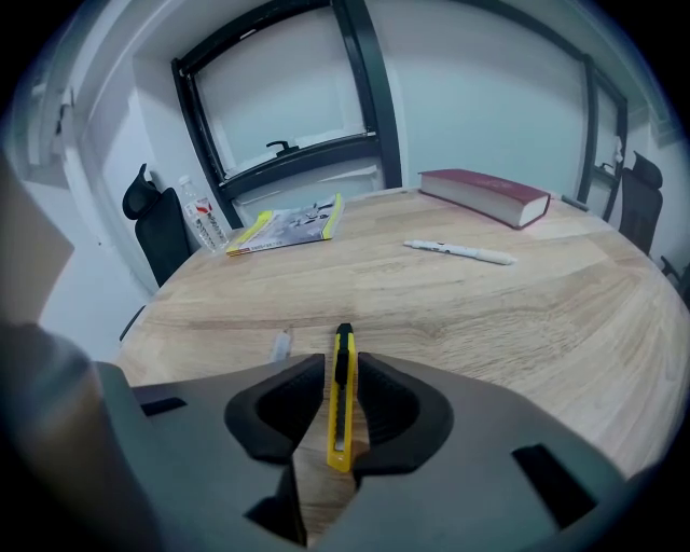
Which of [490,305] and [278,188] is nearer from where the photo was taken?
[490,305]

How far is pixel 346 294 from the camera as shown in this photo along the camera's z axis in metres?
0.172

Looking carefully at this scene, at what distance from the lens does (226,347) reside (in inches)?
5.78

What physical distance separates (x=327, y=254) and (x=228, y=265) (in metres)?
0.233

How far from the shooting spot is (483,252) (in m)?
0.159

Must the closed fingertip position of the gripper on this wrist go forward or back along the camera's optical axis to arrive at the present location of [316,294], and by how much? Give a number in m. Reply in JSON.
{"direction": "forward", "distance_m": 0.076}

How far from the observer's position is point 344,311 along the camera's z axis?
0.156 meters

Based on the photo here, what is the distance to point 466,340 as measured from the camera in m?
0.104

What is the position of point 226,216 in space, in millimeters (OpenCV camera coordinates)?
(-689, -338, 819)

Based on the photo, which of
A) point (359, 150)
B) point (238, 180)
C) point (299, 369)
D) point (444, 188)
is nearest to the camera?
point (299, 369)

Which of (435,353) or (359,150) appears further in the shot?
(359,150)

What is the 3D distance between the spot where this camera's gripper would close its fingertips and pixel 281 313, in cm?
8.9

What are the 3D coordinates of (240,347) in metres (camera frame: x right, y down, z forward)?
(-0.106, 0.079, 0.144)

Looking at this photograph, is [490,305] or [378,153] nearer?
[490,305]

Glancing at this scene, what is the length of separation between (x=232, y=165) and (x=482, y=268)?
1144mm

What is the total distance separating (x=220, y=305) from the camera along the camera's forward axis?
20.7cm

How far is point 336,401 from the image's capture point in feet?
0.347

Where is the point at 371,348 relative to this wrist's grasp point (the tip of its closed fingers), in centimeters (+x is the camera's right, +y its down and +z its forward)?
(3.0, 0.7, 1.4)

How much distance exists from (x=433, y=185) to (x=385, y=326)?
376 millimetres

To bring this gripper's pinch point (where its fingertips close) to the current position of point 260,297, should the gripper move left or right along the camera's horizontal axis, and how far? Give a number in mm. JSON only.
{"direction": "left", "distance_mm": 102}

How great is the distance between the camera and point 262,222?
429 millimetres

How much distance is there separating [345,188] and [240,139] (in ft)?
2.105

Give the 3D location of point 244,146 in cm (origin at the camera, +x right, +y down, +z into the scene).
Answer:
(-52.9, -68.3, 66.0)

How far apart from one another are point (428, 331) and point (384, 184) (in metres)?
0.783

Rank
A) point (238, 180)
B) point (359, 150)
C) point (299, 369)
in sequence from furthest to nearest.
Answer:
point (238, 180) > point (359, 150) > point (299, 369)

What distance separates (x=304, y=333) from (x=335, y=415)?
0.075m

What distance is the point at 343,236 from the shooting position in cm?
28.0
